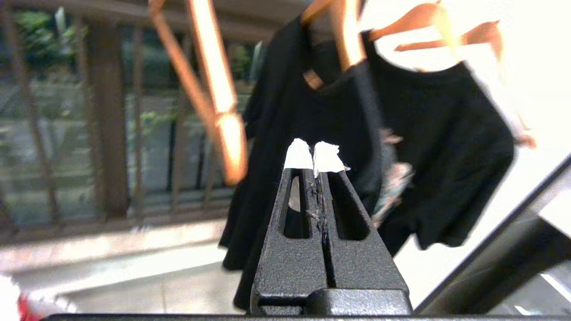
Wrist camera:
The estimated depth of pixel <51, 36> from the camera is 0.67 m.
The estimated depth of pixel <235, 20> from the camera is 0.78 m.
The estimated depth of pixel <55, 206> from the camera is 0.95 m.
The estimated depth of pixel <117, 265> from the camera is 1.09 m.
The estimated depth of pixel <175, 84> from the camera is 0.85 m.
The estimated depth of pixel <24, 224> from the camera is 0.94 m.
